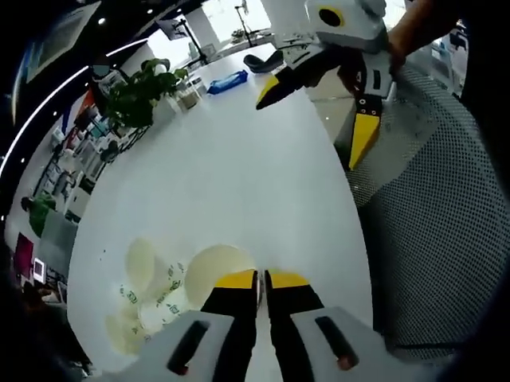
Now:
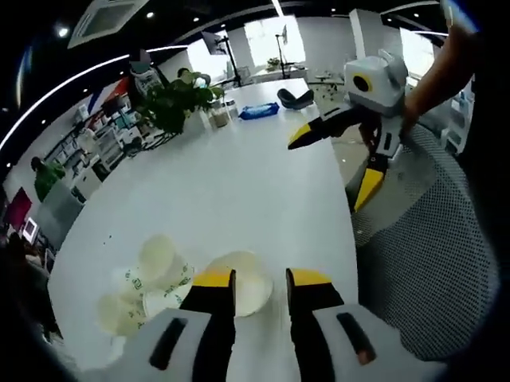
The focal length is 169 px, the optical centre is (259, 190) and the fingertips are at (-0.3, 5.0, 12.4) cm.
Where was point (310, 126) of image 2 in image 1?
[278, 79]
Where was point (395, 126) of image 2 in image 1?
[383, 63]
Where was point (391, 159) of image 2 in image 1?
[385, 100]
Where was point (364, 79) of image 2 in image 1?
[333, 12]
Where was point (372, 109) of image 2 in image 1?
[349, 46]
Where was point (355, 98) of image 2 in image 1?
[326, 37]
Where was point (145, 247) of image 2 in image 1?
[129, 256]
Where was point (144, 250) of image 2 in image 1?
[129, 259]
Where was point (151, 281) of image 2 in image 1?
[142, 292]
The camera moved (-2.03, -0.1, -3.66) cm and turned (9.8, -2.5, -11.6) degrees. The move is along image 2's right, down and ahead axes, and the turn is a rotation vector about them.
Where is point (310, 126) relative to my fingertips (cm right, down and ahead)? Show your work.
In image 1: (278, 79)
Lens distortion: too large to triangulate
Depth ≈ 23.2 cm
Right of the camera ≈ 7.7 cm
Down from the camera ≈ -9.6 cm
Offset = (right, down, depth) - fingertips = (7.7, -9.6, 23.2) - (-0.3, 5.0, 12.4) = (8.0, -14.6, 10.8) cm
Would the fingertips close on that exact spot? no
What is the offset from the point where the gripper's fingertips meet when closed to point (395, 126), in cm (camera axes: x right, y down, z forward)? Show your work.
In image 1: (383, 63)
Lens distortion: too large to triangulate
Depth ≈ 14.2 cm
Right of the camera ≈ 16.4 cm
Down from the camera ≈ -7.7 cm
Offset = (right, down, depth) - fingertips = (16.4, -7.7, 14.2) - (-0.3, 5.0, 12.4) = (16.7, -12.7, 1.8) cm
Would the fingertips close on that exact spot? no
